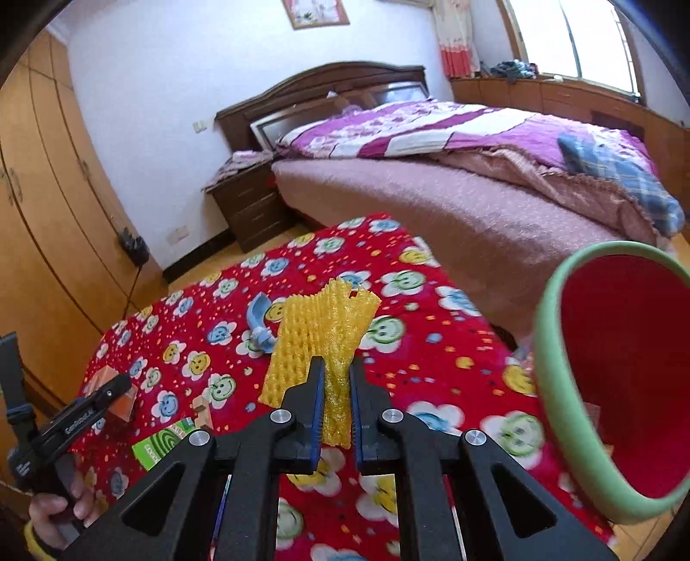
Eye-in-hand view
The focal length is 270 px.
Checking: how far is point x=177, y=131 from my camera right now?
53.5 in
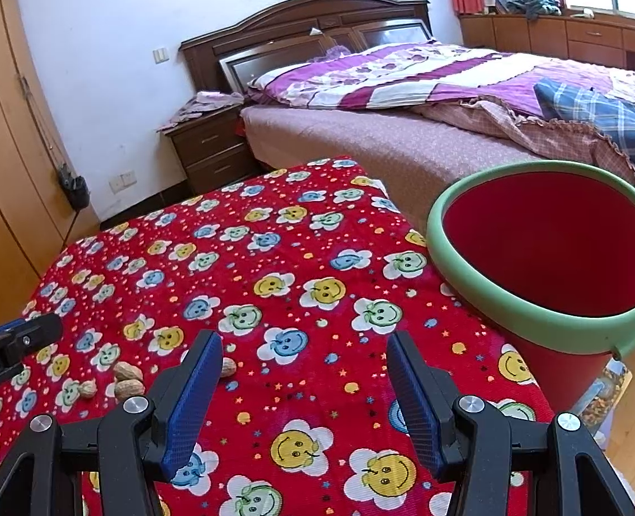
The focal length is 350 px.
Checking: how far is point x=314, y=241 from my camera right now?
14.2 in
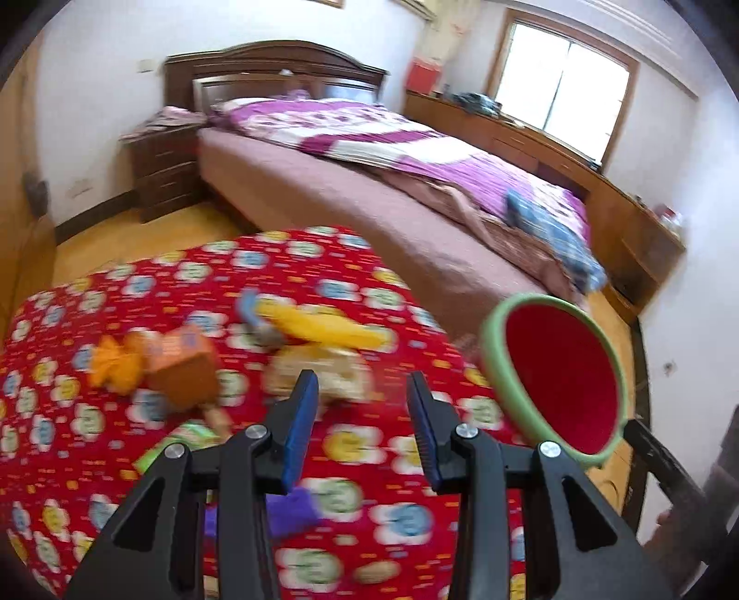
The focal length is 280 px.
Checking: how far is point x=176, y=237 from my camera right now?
47.3 in
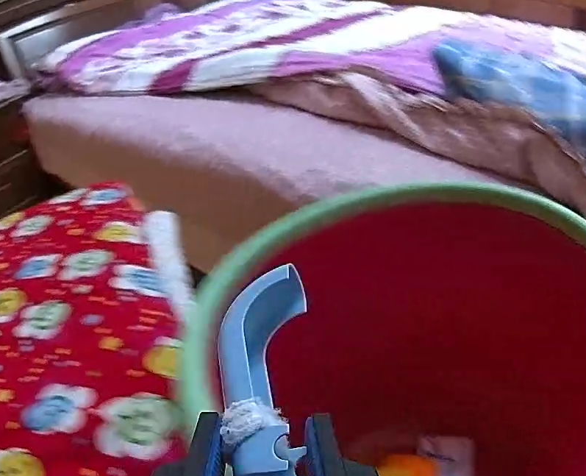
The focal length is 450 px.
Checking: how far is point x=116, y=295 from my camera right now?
10.5 in
